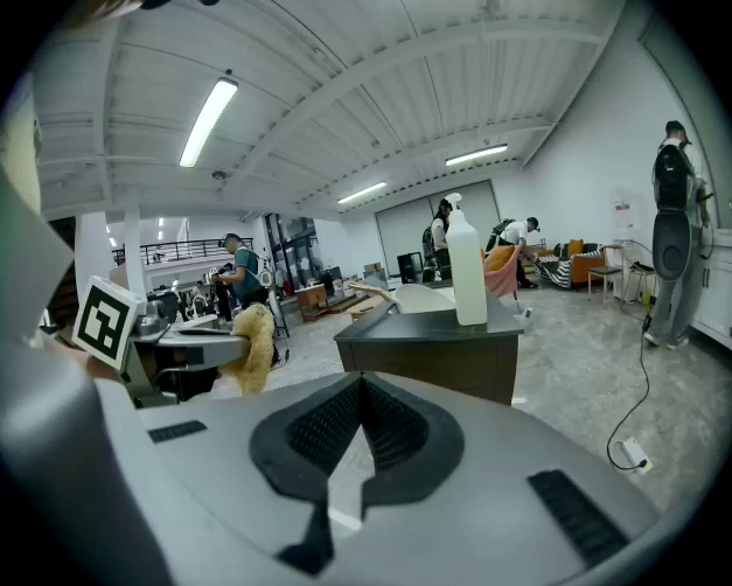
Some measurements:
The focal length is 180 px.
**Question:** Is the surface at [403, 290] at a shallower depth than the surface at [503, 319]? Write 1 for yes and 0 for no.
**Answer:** 0

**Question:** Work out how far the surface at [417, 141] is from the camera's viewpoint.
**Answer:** 8.1 ft

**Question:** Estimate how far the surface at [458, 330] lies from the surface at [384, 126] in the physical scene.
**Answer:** 9.9 ft

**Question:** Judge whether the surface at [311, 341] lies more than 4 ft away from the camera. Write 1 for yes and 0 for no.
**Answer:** 1

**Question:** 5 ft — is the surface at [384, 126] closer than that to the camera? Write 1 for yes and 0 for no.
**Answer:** 0

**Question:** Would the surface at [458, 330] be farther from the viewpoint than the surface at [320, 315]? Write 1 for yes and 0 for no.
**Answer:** 0

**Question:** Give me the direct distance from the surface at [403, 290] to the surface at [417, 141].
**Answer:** 10.5 ft

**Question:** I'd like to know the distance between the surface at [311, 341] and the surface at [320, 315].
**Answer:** 5.2 ft

